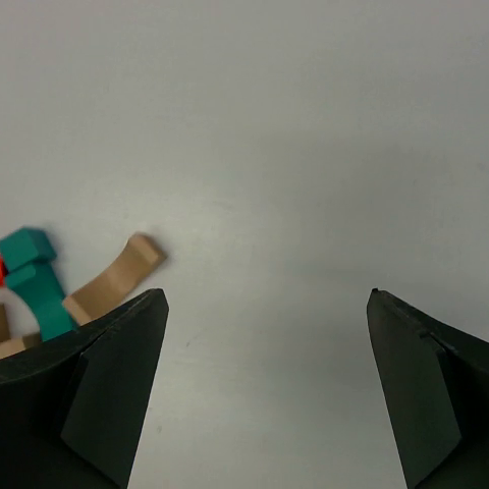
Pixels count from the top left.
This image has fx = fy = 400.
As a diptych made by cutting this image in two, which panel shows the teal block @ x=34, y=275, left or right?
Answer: left
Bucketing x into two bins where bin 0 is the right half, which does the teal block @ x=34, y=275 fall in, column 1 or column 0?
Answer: column 1
